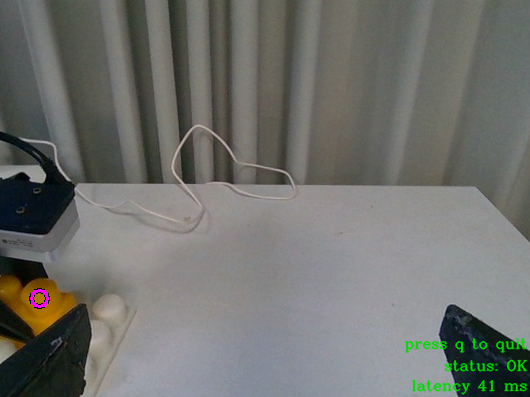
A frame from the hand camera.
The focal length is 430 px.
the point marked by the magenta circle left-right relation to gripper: left
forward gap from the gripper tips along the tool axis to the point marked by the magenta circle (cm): 15
